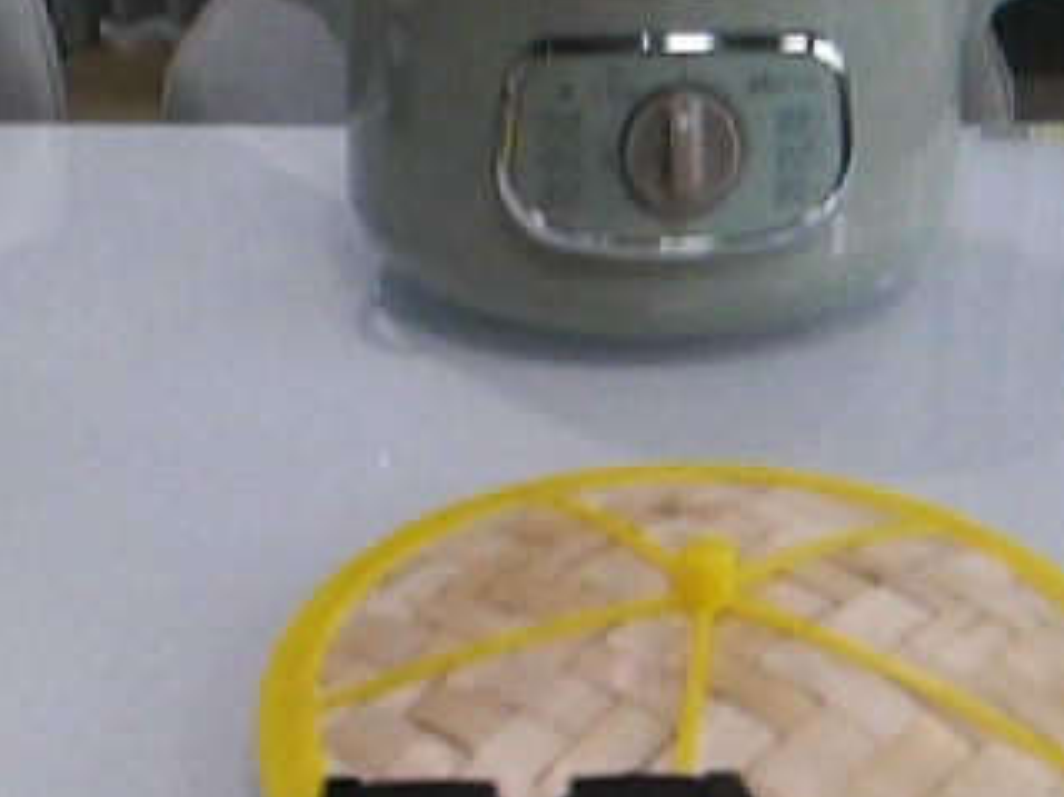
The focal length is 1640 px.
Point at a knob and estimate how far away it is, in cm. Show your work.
Pixel: (685, 151)
Endpoints: (667, 87), (698, 210)
Span in the image = sqrt((698 - 667)^2 + (210 - 87)^2) = 127 px
Real span: about 4.2 cm
Depth = focal length * real span / span in the image = 1640 * 4.2 / 127 = 54.2 cm
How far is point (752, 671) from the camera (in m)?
0.374
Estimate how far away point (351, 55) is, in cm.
62.9
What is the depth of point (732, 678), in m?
0.372
